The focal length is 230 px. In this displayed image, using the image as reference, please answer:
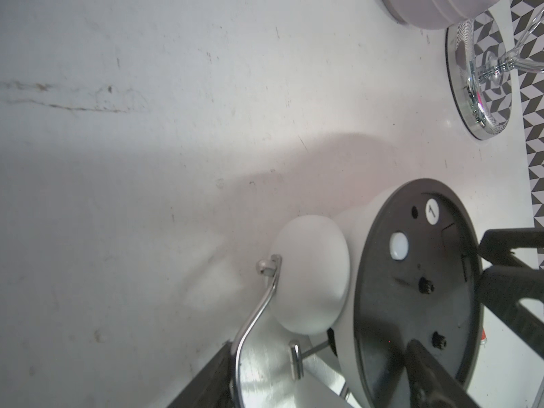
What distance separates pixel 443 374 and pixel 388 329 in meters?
0.025

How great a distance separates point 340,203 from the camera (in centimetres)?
15.5

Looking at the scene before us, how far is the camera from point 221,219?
4.63 inches

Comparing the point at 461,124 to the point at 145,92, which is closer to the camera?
the point at 145,92

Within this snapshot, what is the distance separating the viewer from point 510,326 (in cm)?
8.8

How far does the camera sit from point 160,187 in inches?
4.26

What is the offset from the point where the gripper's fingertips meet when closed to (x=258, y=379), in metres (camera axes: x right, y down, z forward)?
(-0.020, 0.029, 0.022)

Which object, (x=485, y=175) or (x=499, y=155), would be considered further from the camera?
(x=499, y=155)

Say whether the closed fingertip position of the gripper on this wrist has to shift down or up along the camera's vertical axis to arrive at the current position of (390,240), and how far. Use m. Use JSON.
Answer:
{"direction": "up", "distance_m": 0.039}

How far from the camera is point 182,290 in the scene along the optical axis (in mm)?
106

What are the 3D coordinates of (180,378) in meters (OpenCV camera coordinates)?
(-0.039, 0.070, 0.101)

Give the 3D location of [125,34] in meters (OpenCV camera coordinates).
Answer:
(-0.061, -0.067, 0.110)

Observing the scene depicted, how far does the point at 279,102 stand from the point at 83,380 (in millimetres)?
147

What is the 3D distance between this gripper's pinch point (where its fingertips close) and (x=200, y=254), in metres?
0.059

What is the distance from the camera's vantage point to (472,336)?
111 millimetres

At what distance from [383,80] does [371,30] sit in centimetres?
4.0

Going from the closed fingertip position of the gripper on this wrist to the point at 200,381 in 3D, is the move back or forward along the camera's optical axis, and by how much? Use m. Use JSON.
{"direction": "back", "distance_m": 0.021}

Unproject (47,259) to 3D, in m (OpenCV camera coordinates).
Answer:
(-0.077, 0.018, 0.090)

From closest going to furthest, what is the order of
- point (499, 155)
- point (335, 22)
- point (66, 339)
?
point (66, 339) < point (335, 22) < point (499, 155)

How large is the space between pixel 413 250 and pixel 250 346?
92 millimetres

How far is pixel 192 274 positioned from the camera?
109 millimetres

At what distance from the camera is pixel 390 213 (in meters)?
0.096

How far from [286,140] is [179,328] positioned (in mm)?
106

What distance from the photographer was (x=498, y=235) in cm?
12.0

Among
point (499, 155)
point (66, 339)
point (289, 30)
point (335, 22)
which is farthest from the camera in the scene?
point (499, 155)

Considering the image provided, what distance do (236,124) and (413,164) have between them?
17.4cm

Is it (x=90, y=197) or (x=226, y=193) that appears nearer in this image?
(x=90, y=197)
